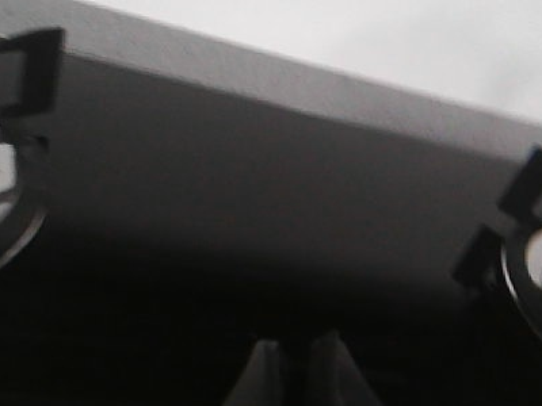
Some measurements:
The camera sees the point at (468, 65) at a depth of 0.591 metres.
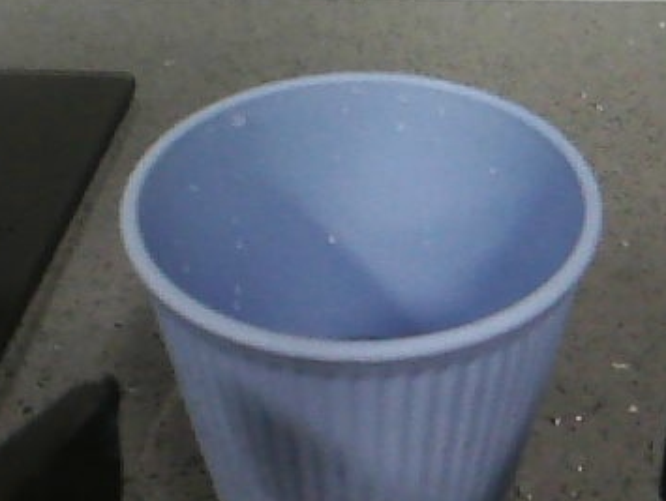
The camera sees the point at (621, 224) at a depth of 0.333 metres.
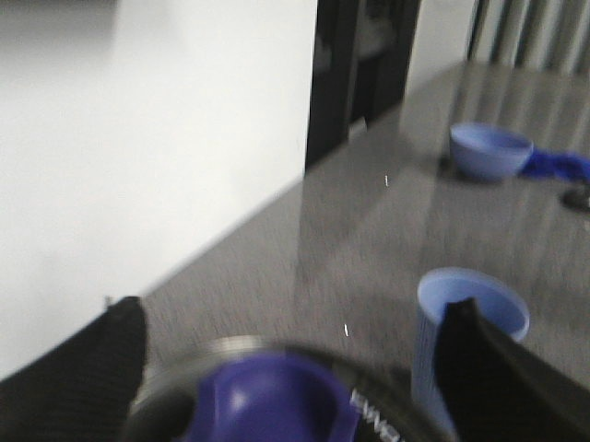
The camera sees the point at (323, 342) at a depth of 0.451 metres.
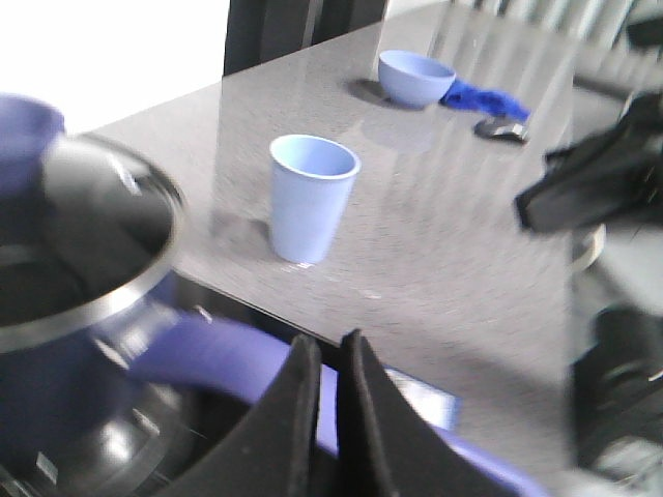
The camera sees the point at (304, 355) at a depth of 0.101 metres.
